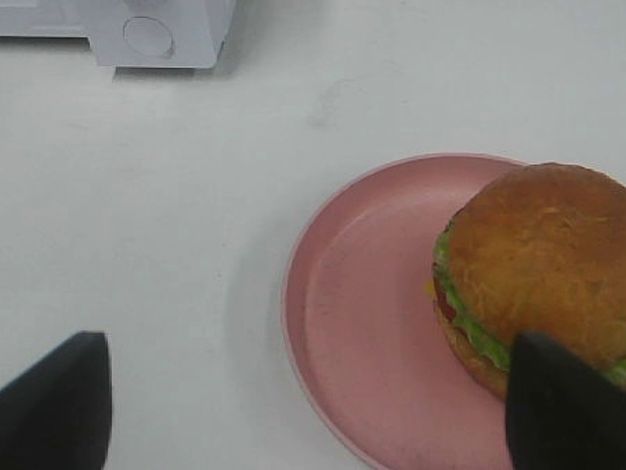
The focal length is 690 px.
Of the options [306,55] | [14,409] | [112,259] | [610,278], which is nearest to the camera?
[14,409]

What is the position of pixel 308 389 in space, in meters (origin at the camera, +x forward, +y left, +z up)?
(0.363, 0.002, -0.080)

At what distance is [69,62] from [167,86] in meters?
0.089

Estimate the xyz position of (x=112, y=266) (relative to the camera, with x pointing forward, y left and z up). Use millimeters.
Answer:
(436, 126, -19)

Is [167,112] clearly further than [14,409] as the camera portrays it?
Yes

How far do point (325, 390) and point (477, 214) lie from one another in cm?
12.5

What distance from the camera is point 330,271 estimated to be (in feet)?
1.390

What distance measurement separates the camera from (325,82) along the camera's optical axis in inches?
20.96

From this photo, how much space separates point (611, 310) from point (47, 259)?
32.9 centimetres

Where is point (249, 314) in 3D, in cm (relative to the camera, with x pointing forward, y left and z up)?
(41.2, 3.8, -4.7)

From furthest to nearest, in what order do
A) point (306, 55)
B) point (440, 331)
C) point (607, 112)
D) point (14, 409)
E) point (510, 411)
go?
1. point (306, 55)
2. point (607, 112)
3. point (440, 331)
4. point (510, 411)
5. point (14, 409)

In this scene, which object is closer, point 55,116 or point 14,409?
point 14,409

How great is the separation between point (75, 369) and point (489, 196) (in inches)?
11.03

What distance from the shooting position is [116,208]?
465 millimetres

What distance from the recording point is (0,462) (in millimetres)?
79

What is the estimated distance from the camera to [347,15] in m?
0.583

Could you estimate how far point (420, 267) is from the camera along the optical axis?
424mm

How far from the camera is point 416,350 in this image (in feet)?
1.285

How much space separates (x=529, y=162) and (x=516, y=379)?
0.382 meters

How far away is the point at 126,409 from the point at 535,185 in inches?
9.63

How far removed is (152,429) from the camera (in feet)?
1.224

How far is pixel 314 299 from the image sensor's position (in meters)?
0.413

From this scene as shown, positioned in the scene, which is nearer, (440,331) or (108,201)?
(440,331)
